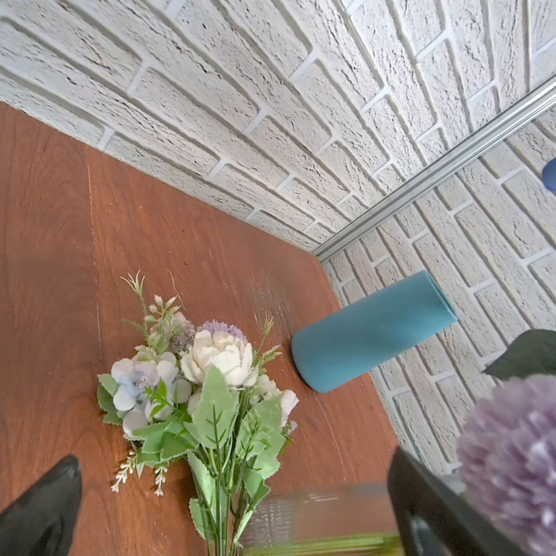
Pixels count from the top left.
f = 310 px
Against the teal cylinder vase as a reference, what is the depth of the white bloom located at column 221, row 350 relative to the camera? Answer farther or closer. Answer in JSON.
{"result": "closer"}
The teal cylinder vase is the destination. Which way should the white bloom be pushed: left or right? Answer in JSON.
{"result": "right"}
